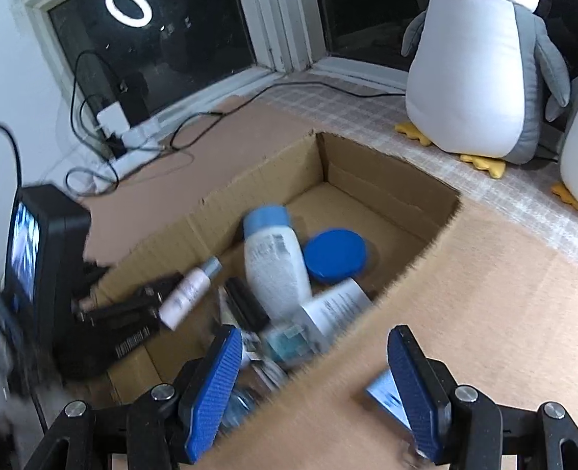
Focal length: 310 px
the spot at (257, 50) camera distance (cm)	60.3
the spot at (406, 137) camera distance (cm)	37.6
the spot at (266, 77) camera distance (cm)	61.8
